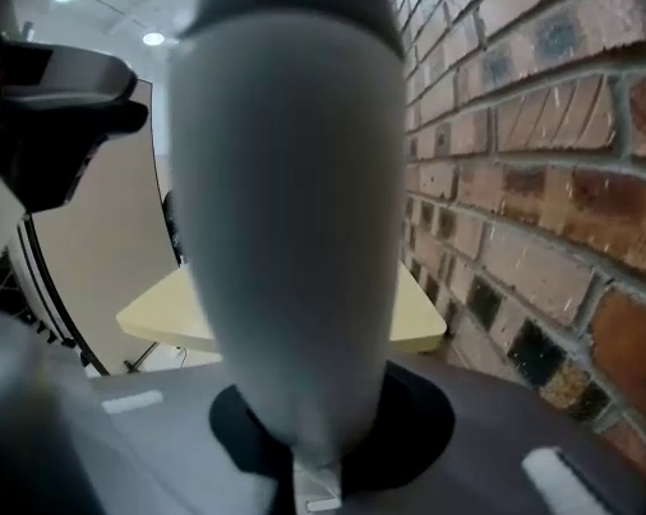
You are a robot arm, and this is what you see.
**Question:** I want the depth gap: how far behind the point at 487,353 is the point at 444,139, in centimetres?
**Answer:** 5.1 centimetres.

**Question:** At what distance from the camera does the point at 434,182 appear, in centimetres?
**Answer:** 25.3 centimetres.

**Question:** need distance the point at 444,139 to the point at 434,182
Report lengths in centimetres.
**Answer:** 6.8 centimetres.

**Question:** Depth to the point at 507,200, please. Report lengths in centimetres.
**Answer:** 12.2 centimetres.

